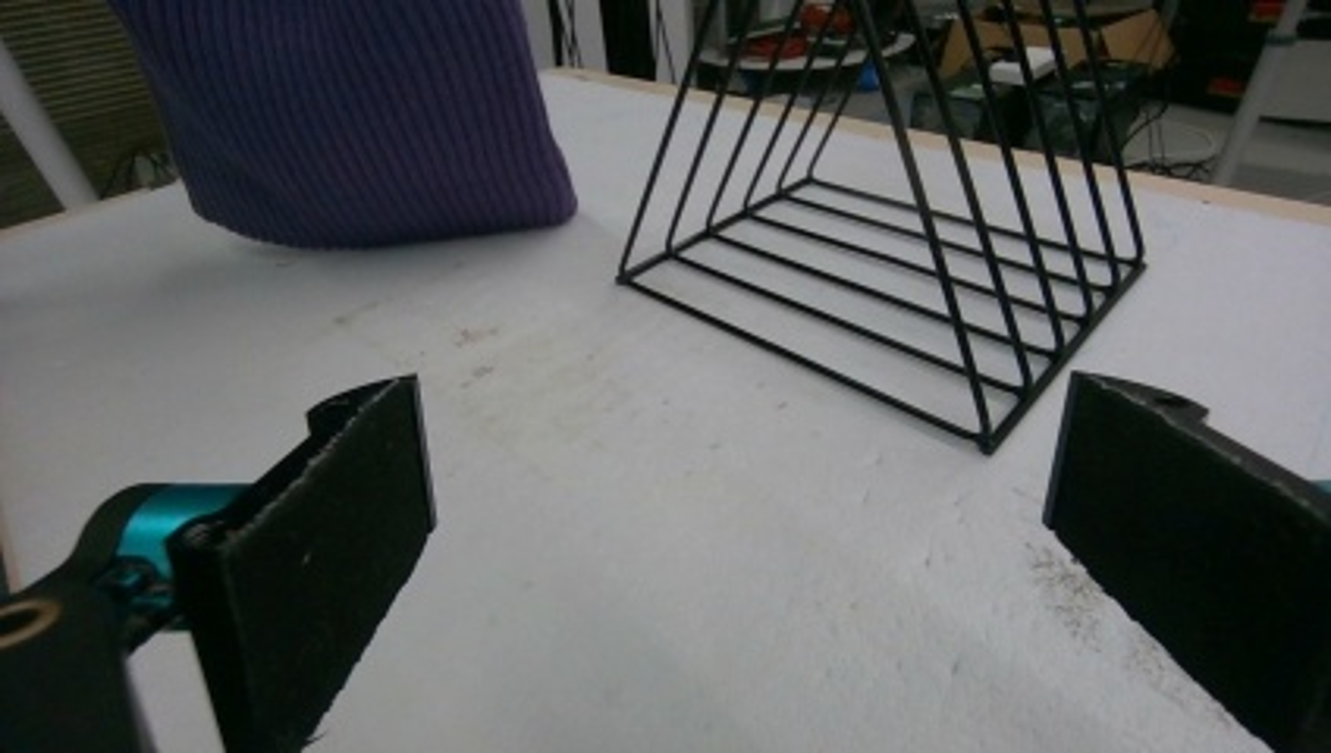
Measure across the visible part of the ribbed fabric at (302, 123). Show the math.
Actual span ~ 20.2 cm
Endpoints: (164, 123), (547, 123)
Apparent span = 547 - 164 = 383 px
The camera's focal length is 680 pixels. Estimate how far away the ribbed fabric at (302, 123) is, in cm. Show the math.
Depth = focal length * actual span / apparent span = 680 * 20.2 / 383 = 35.9 cm
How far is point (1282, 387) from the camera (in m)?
0.24
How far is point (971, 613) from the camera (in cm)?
18.4
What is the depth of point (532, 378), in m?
0.29
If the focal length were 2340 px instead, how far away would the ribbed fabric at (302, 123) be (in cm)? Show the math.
Depth = focal length * actual span / apparent span = 2340 * 20.2 / 383 = 123.4 cm
